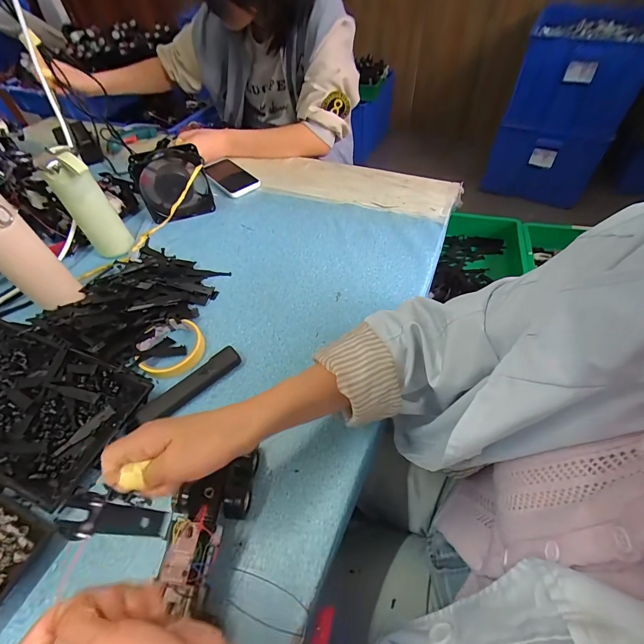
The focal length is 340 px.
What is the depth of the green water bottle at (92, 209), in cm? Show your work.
Edge pixels: (48, 149), (125, 254)
Real size ~ 20.9 cm
Size in pixels = sqrt((125 - 48)**2 + (254 - 149)**2) = 130 px
Depth = focal length * real size / size in pixels = 340 * 20.9 / 130 = 54.7 cm
